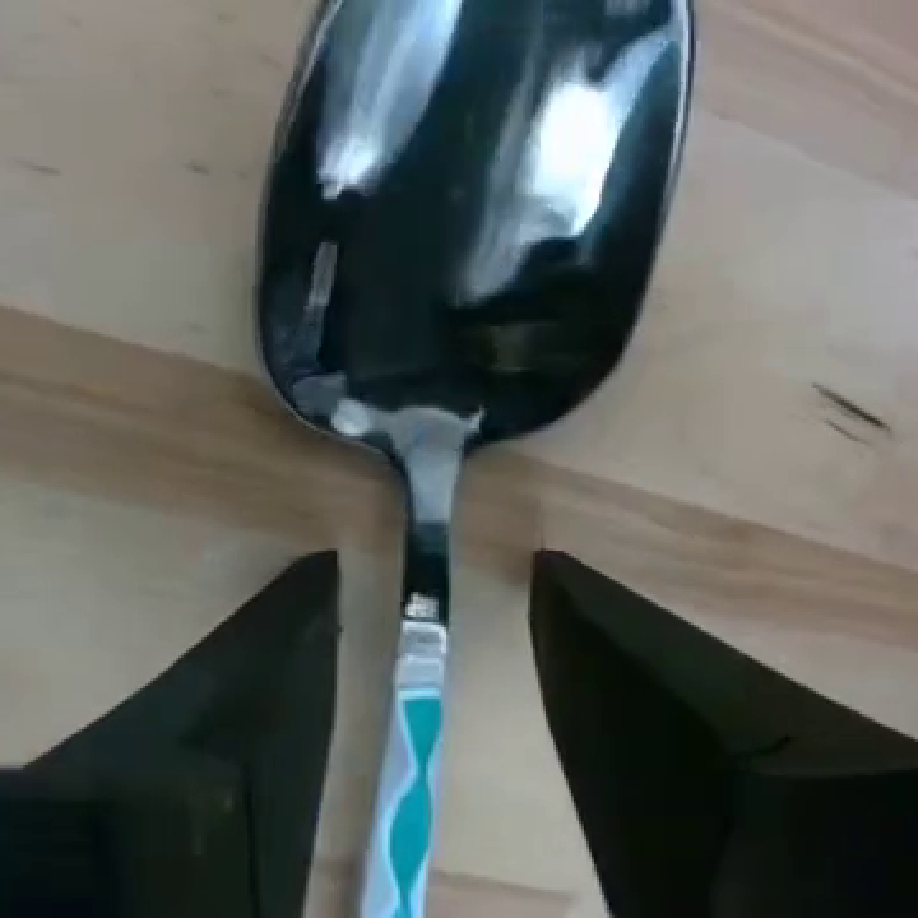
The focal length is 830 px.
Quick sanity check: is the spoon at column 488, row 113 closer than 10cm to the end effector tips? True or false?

True

